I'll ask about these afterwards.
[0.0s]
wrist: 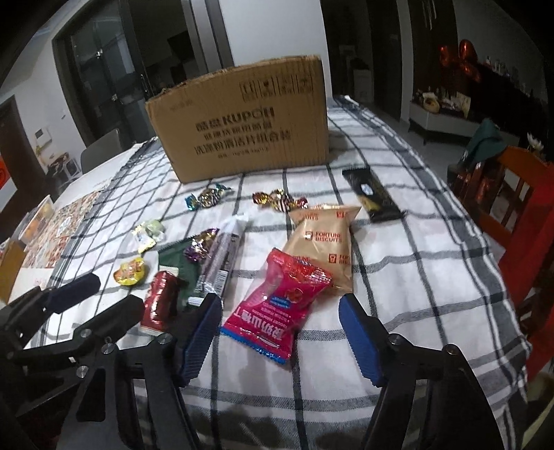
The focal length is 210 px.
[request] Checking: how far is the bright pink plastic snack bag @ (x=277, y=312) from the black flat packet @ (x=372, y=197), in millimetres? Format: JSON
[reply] {"result_mm": 156}
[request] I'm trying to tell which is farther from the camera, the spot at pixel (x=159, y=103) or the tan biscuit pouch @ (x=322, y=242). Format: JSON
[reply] {"result": "spot at pixel (x=159, y=103)"}
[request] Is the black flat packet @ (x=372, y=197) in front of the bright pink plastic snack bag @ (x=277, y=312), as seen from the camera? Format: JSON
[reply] {"result": false}
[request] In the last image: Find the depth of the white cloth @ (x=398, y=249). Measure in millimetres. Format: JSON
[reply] {"result_mm": 175}
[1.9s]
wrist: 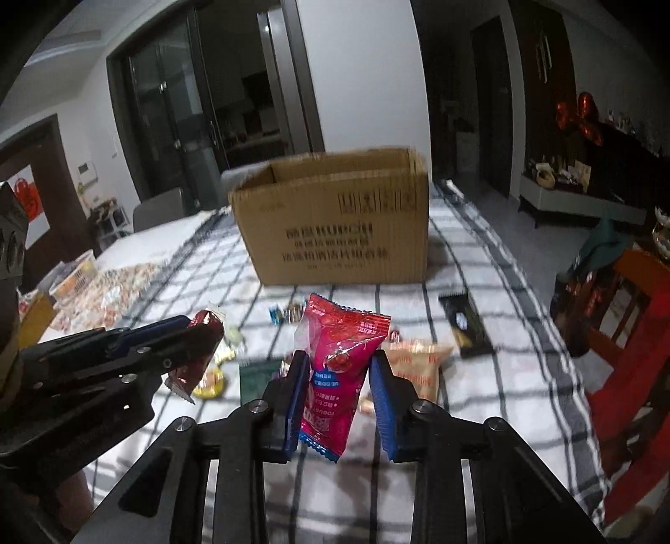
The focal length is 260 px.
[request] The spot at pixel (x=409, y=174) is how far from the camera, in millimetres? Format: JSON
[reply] {"result_mm": 232}
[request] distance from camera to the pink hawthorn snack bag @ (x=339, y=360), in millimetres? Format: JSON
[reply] {"result_mm": 110}
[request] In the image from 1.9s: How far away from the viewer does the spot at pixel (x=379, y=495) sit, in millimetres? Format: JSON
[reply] {"result_mm": 148}
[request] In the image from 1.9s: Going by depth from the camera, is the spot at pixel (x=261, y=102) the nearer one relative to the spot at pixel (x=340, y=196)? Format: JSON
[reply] {"result": false}
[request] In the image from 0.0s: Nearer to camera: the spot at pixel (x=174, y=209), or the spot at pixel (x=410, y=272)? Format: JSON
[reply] {"result": "spot at pixel (x=410, y=272)"}
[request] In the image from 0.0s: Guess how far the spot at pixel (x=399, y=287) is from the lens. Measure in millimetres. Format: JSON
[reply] {"result_mm": 152}
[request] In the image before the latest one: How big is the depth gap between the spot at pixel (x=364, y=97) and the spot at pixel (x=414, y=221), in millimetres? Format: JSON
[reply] {"result_mm": 2467}
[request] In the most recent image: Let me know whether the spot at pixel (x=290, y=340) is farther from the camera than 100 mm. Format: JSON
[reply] {"result": true}
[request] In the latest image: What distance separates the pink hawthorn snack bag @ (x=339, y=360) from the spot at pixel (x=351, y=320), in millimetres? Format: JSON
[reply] {"result_mm": 20}
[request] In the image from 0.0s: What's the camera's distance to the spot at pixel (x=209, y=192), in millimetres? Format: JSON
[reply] {"result_mm": 257}
